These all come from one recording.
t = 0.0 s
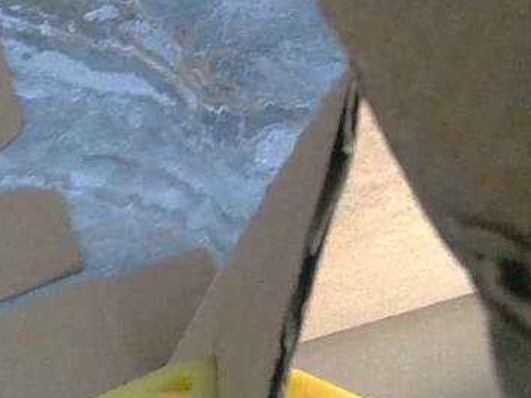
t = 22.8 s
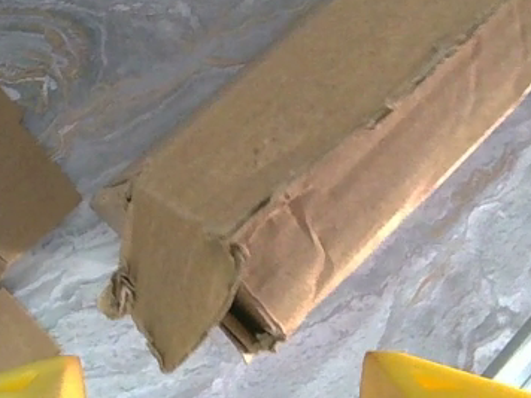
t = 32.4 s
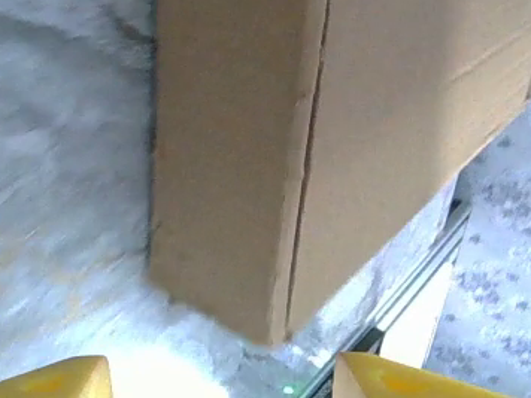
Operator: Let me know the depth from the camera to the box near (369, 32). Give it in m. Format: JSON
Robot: {"answer_m": 0.157}
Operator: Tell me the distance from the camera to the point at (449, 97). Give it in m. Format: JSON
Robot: {"answer_m": 0.239}
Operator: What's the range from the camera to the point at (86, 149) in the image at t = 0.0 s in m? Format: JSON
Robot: {"answer_m": 0.263}
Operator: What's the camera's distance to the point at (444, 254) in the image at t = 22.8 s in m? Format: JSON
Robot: {"answer_m": 0.347}
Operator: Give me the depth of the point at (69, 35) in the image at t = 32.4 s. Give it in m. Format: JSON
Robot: {"answer_m": 0.139}
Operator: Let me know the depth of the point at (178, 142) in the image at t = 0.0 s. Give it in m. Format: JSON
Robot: {"answer_m": 0.275}
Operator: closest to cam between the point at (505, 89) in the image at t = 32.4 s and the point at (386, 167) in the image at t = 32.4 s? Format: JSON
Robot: {"answer": "point at (386, 167) in the image at t = 32.4 s"}
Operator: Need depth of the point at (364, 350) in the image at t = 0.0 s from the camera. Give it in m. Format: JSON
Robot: {"answer_m": 0.268}
